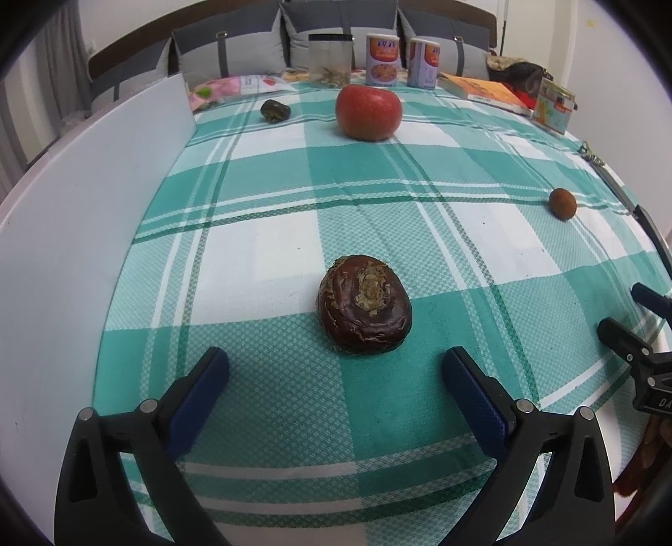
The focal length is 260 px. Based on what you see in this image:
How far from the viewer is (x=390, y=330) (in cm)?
9.9

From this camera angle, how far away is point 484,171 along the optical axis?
0.207m

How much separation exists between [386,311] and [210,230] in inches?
5.12

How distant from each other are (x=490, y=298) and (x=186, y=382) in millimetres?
150

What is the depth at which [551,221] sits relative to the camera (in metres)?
0.166

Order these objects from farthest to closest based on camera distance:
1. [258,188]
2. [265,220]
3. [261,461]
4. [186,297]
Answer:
[258,188] > [265,220] > [186,297] > [261,461]

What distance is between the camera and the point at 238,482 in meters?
0.076

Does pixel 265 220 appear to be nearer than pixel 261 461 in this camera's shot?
No

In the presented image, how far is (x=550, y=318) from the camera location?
11.4 centimetres

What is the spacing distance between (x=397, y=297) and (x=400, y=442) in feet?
0.200

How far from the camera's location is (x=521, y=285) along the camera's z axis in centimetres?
12.9

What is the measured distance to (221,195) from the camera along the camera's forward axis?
18.7 cm

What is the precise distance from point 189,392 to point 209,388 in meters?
0.013

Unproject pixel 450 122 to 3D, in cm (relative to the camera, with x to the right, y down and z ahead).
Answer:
(16.5, -21.9, 28.9)

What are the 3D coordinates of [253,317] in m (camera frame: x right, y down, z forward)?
(-0.039, 0.019, 0.123)

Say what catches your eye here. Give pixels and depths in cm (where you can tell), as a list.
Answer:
- dark brown wrinkled fruit (364,305): 10.1 cm
- small dark fruit (275,110): 26.6 cm
- red apple (368,111): 20.2 cm
- white board (84,235)
- green checked cloth (269,177): 19.7 cm

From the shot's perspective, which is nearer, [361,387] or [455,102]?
[361,387]

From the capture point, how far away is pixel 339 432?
3.58 inches
